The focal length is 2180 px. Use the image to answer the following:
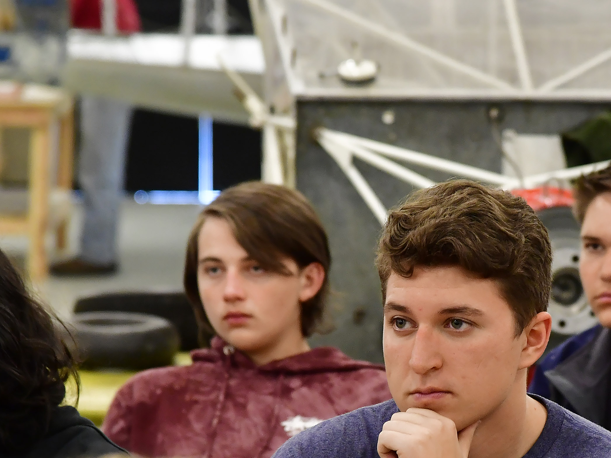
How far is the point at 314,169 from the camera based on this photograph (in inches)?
268

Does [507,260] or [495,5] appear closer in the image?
[507,260]

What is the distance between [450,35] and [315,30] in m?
0.48

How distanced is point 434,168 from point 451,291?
14.1 ft

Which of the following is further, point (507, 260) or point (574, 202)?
point (574, 202)

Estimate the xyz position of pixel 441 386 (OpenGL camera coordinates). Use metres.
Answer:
(0.16, -0.19, -2.62)

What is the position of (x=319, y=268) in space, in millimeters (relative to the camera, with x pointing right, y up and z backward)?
(31, -88, -4797)

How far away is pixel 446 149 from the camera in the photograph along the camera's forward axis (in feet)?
22.8

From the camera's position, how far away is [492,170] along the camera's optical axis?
6.89m

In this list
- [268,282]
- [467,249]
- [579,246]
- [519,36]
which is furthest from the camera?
[519,36]

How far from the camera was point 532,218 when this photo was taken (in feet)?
8.85

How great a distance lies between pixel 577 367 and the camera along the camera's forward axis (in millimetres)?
4638

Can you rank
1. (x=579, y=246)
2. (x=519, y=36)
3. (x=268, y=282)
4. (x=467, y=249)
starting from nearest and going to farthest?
(x=467, y=249) < (x=268, y=282) < (x=579, y=246) < (x=519, y=36)

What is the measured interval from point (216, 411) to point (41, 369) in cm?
113

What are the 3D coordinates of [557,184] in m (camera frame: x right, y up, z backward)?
(0.77, 0.14, -6.68)

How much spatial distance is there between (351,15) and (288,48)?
1.31 feet

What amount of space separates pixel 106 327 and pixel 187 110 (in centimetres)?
619

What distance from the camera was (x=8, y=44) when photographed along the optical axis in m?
12.0

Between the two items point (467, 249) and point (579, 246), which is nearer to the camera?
point (467, 249)

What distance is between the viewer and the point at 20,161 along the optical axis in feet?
74.0

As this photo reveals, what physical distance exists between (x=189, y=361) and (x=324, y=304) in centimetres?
227

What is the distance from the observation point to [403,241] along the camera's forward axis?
2638mm

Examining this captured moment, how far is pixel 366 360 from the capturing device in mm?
6716
